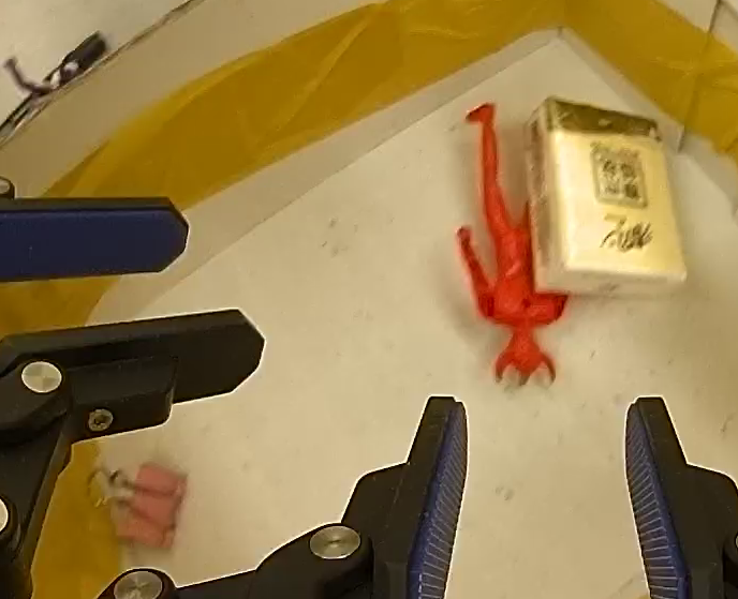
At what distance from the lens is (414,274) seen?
0.277 metres

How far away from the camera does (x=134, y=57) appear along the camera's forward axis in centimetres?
20.1

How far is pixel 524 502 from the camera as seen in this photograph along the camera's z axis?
0.234 metres

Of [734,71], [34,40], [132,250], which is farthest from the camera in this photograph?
[34,40]

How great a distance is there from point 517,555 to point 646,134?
175 millimetres

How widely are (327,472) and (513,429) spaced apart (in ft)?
0.247

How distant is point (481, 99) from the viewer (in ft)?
0.982

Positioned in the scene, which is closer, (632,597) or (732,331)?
(632,597)

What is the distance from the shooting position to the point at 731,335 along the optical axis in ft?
0.760

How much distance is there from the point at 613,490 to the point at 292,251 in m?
0.169

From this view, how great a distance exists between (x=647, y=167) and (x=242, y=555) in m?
0.226

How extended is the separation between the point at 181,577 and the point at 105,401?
0.611 ft

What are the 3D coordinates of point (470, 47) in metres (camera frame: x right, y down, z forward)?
(0.042, -0.113, 0.279)

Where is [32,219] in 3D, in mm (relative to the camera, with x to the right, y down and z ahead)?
(-76, -16, 133)

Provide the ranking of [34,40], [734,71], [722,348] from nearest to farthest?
[734,71] → [722,348] → [34,40]

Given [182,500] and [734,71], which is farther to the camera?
[182,500]

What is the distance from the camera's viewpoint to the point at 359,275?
0.931ft

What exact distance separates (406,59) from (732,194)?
150 mm

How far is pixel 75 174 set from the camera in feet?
0.746

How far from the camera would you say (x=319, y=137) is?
28.1 centimetres

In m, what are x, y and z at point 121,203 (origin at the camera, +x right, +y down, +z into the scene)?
(-0.060, -0.021, 0.149)

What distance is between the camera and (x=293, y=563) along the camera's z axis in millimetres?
82
